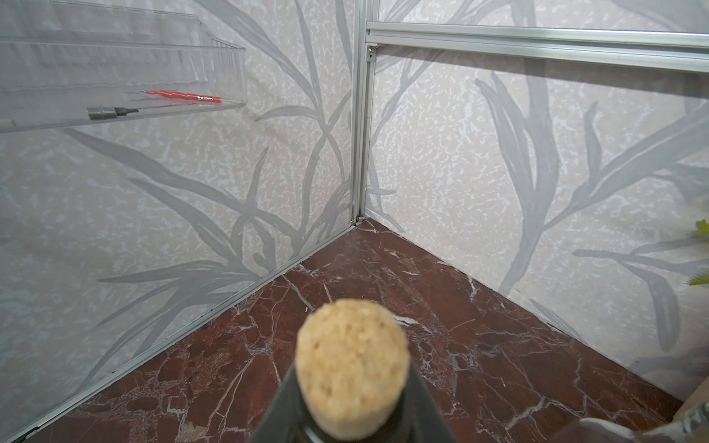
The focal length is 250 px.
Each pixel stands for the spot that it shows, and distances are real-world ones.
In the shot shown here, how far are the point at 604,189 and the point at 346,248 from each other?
447 millimetres

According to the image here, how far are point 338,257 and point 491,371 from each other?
12.97 inches

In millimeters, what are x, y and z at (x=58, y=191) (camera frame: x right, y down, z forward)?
(-340, -32, 287)

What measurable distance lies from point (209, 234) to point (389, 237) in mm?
384

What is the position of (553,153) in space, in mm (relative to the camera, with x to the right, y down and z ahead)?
(305, -96, 378)

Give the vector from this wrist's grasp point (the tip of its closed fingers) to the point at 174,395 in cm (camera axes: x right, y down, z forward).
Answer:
(-24.3, 17.2, 24.1)

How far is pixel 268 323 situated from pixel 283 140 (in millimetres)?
310

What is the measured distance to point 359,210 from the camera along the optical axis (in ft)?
2.271

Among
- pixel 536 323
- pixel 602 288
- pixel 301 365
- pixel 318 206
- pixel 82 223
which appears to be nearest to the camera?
pixel 301 365

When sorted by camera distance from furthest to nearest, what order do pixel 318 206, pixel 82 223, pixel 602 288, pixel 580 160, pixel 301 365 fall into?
pixel 318 206
pixel 602 288
pixel 580 160
pixel 82 223
pixel 301 365

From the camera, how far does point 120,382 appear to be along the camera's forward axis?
34.6 centimetres

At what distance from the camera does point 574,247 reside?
1.322ft

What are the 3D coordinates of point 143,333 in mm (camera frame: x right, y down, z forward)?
(-352, 178, 416)

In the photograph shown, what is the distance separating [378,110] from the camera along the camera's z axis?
0.552 m

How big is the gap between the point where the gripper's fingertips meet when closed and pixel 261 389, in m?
0.329

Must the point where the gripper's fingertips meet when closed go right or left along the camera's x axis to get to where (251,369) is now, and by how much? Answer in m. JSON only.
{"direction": "left", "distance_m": 0.150}

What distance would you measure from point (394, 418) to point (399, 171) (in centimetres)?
53.5

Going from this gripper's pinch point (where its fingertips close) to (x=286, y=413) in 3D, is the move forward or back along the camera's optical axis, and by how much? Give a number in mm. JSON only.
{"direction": "back", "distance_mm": 31}

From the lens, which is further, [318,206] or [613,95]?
[318,206]

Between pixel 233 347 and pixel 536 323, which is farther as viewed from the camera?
pixel 536 323

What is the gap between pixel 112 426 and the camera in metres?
0.308

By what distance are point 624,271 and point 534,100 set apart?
27.5 centimetres

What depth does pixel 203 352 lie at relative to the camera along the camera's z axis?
1.250 feet

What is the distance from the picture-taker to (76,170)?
291mm

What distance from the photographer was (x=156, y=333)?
431 millimetres

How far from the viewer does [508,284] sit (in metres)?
0.497

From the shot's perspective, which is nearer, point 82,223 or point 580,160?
point 82,223
